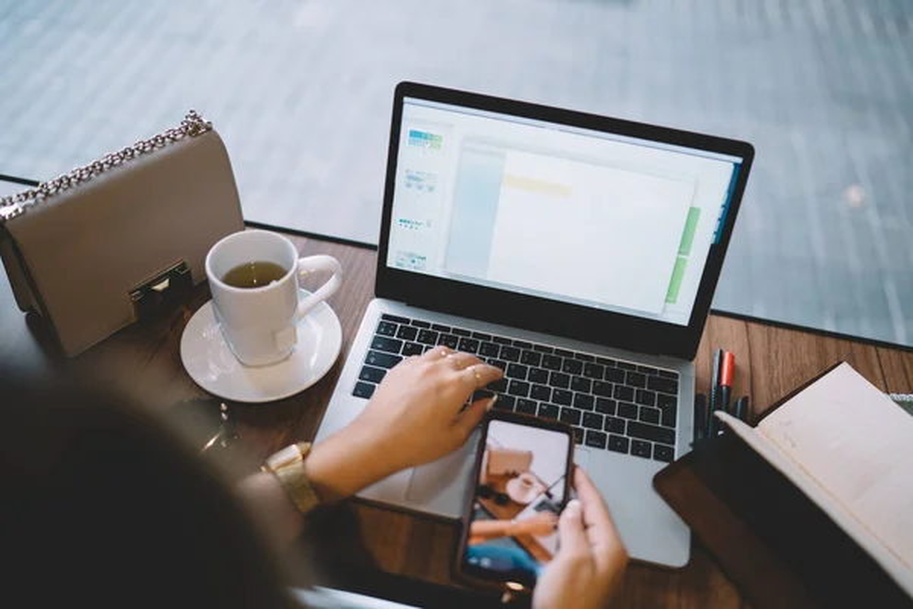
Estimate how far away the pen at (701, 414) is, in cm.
92.5
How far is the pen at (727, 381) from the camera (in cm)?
94.5
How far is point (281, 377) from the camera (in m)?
0.930
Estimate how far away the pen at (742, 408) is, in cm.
91.6
